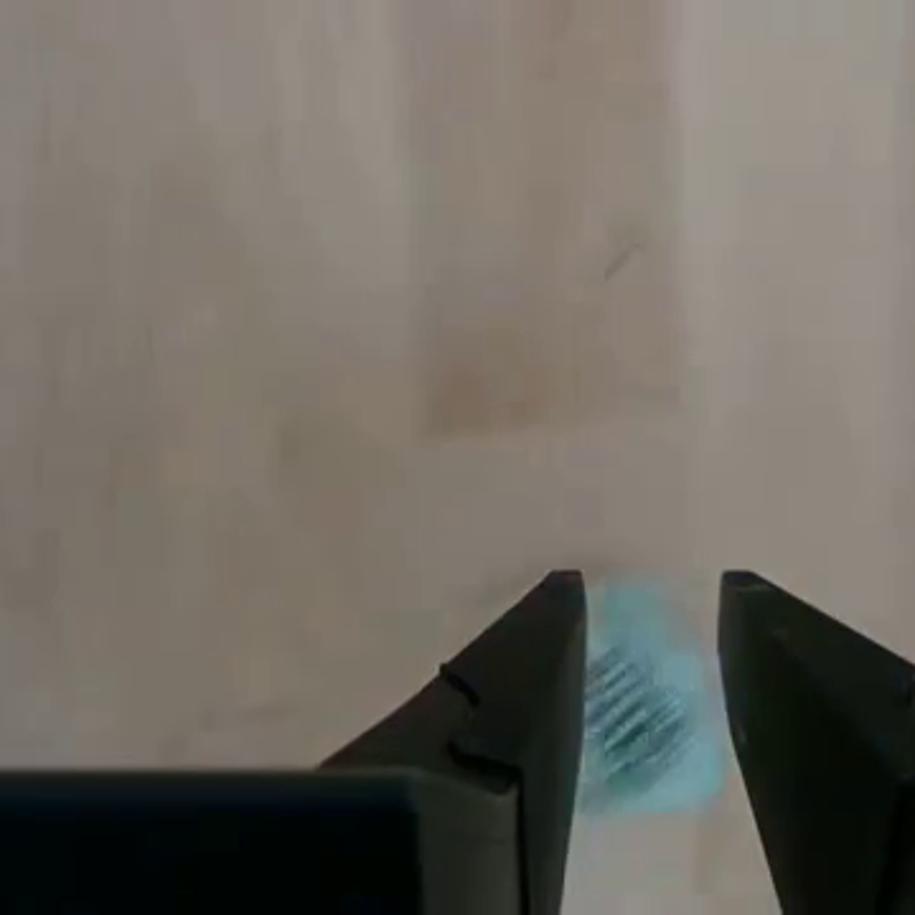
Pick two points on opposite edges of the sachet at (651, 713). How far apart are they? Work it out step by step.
Physical size ≈ 4.8 cm
Endpoints: (651, 580), (651, 812)
Size in pixels = 812 − 580 = 232 px
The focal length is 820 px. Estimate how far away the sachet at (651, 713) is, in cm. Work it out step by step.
Depth = focal length × physical size / size in pixels = 820 × 4.8 / 232 = 17.0 cm
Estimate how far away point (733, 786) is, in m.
0.172
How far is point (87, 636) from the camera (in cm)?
13.8
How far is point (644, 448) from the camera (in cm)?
15.8
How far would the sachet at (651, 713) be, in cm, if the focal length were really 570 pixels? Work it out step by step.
Depth = focal length × physical size / size in pixels = 570 × 4.8 / 232 = 11.8 cm
